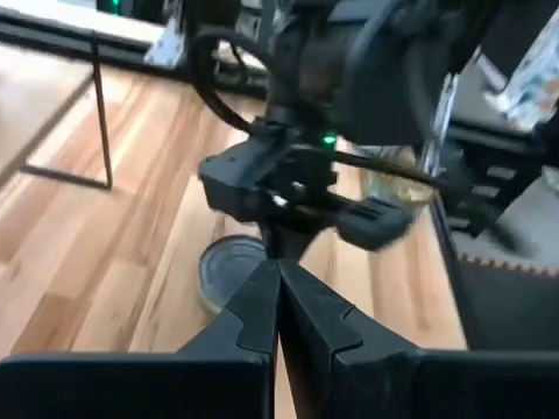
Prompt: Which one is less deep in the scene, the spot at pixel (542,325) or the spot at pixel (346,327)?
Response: The spot at pixel (346,327).

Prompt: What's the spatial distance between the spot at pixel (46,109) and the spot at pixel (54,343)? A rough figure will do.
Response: 186 mm.

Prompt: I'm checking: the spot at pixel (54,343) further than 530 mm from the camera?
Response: No.

